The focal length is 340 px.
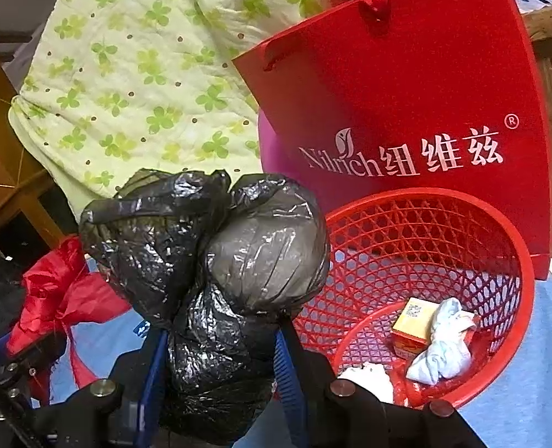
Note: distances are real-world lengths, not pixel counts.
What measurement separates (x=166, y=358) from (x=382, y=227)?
0.29m

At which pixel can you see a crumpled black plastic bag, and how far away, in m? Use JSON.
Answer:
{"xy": [206, 254], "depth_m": 0.102}

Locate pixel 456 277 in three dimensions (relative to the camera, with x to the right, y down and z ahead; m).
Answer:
(0.190, 0.053, 0.312)

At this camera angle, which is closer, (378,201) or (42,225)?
(378,201)

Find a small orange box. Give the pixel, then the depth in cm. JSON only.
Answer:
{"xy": [414, 320], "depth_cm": 29.6}

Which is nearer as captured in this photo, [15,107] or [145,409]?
[145,409]

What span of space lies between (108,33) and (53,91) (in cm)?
32.7

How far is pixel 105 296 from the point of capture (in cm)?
18.3

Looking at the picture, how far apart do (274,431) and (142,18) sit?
121.5 cm

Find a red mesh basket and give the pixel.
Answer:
(504, 243)

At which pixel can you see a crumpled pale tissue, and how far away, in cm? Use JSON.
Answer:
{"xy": [441, 341], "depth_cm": 23.3}

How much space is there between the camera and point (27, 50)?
2.94 metres

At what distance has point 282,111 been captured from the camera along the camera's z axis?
1.249ft

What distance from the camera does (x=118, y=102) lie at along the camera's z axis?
1.05 meters

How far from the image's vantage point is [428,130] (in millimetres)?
268

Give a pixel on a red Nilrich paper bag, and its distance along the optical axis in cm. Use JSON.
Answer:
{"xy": [405, 93], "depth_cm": 25.4}

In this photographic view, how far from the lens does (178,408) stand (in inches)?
4.05

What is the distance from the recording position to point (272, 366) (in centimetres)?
11.1

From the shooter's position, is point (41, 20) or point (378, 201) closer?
point (378, 201)

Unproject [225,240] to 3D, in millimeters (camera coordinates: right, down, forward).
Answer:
(-16, 5, 103)

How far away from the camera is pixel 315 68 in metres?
0.28

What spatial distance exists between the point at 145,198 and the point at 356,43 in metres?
0.23
